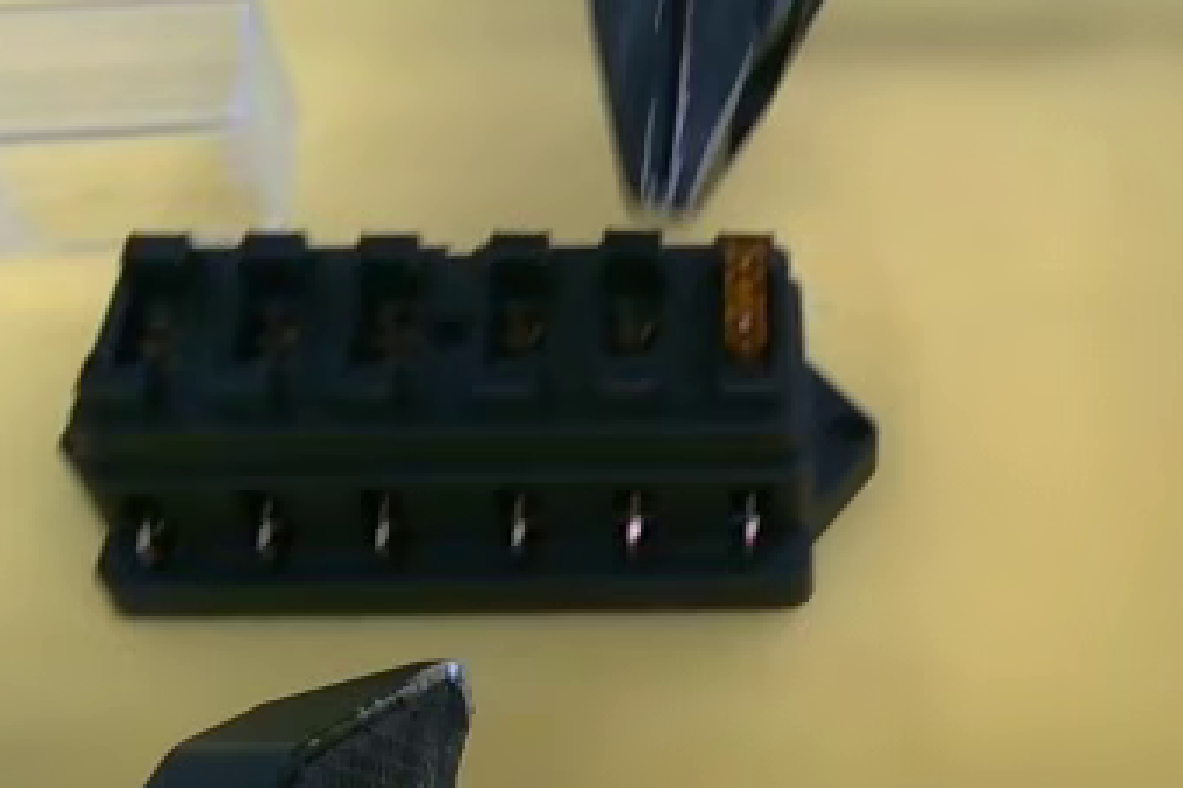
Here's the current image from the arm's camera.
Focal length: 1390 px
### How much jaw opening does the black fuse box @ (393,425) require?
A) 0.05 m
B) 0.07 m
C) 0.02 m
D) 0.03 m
A)

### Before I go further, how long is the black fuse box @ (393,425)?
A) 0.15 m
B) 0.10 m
B)

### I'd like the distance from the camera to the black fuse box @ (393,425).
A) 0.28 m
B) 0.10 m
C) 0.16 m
C)

